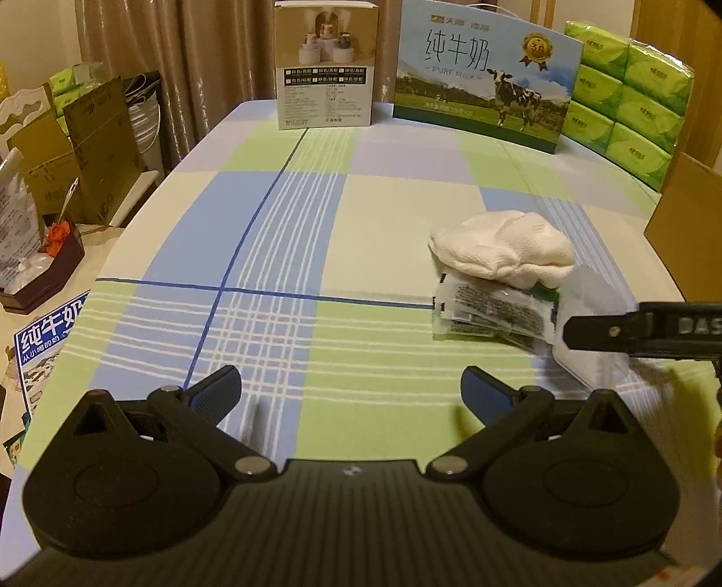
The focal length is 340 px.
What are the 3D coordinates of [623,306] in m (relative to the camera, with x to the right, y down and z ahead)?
(0.250, 0.018, 0.236)

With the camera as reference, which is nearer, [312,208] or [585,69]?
[312,208]

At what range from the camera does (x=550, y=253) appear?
0.655 ft

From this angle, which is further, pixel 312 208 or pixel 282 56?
pixel 282 56

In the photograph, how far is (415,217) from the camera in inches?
12.01

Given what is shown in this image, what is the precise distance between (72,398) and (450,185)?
40.0cm

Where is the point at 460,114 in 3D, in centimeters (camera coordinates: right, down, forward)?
(16.7, -26.7, 45.4)

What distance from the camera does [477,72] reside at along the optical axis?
39.9 cm

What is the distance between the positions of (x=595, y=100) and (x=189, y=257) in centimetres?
70.1

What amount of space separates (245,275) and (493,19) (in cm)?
46.8

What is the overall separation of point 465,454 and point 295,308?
7.03 inches

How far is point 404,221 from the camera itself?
29.9 cm

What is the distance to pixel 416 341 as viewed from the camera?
215 mm

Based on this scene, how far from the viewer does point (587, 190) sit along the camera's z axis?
378mm

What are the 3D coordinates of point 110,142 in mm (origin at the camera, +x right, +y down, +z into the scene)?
(-779, -467, 809)

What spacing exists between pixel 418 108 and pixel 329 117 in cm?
14.4

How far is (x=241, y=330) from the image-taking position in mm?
215

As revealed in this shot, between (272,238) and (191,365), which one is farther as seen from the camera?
(272,238)

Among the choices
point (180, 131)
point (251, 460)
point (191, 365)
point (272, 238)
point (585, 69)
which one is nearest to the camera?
point (251, 460)

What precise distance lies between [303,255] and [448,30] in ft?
1.29

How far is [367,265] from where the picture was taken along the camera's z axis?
26.0 centimetres

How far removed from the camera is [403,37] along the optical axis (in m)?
0.39

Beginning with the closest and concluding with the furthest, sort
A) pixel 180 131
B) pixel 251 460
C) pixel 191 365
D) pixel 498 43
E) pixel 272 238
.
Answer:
pixel 251 460
pixel 191 365
pixel 272 238
pixel 498 43
pixel 180 131
